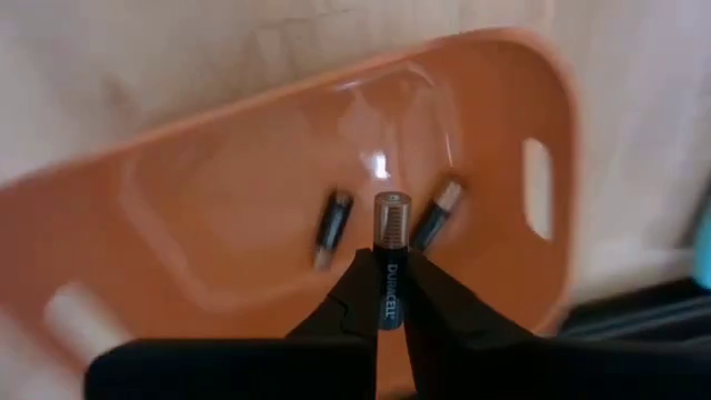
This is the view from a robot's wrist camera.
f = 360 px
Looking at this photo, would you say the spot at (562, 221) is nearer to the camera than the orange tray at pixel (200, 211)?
Yes
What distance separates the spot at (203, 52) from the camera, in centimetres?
16.1cm
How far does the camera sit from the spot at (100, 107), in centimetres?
16.6cm
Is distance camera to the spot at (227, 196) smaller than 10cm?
No
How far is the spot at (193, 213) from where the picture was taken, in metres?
0.196m
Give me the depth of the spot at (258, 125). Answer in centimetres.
17.9cm
